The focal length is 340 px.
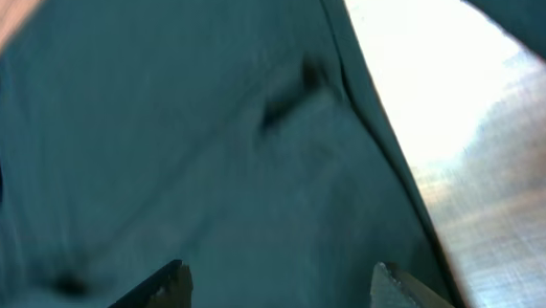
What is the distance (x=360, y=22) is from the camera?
0.490 feet

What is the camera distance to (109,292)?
280mm

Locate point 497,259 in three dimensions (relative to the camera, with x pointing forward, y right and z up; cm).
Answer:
(13.3, 9.0, -4.2)

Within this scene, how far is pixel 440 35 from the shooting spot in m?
0.134

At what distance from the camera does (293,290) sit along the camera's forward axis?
0.610ft

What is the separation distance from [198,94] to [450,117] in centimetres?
13.7

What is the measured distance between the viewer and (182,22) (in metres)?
0.204

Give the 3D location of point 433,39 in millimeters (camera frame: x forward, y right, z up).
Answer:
(135, 65, 46)

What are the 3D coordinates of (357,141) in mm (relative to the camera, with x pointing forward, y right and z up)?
(157, 39, 6)

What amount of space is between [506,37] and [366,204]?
8.7cm

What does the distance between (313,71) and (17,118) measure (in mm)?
309

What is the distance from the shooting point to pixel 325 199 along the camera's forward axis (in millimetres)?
169

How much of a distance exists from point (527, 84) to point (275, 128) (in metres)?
0.109

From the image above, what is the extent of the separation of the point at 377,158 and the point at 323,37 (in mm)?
62

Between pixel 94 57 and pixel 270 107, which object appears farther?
pixel 94 57

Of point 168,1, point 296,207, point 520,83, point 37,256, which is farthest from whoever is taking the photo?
point 37,256

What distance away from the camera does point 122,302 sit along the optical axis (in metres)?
0.067

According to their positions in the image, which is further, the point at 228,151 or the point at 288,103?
the point at 228,151

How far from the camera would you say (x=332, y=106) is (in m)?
0.161

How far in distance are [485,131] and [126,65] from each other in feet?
0.716

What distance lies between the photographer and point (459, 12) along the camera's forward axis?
12.9 centimetres

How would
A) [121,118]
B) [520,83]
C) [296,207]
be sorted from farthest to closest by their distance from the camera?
[121,118], [296,207], [520,83]

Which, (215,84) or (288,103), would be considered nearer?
(288,103)
